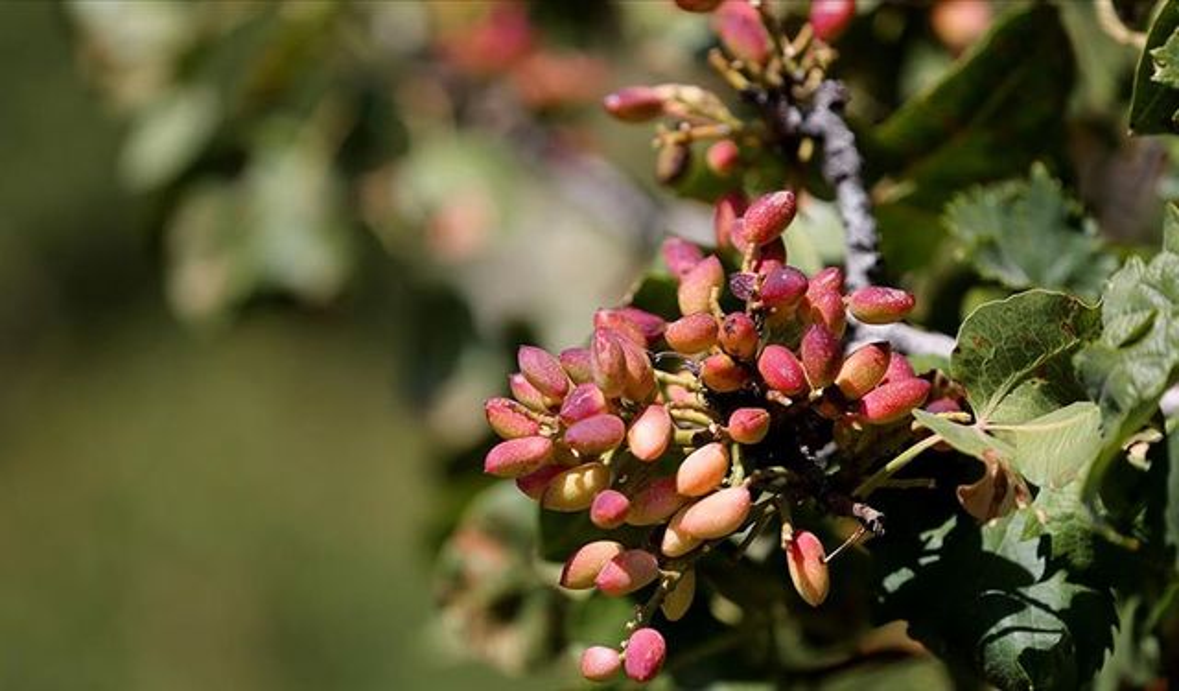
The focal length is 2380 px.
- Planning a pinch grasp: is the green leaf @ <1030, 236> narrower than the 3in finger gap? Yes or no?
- yes
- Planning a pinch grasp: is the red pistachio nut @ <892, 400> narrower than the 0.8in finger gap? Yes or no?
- yes
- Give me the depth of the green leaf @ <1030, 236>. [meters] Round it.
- Somewhere near 0.75m.
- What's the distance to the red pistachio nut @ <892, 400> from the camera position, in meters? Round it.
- About 0.61m from the camera.
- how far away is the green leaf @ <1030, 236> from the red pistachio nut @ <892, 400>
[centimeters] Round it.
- Around 16cm.
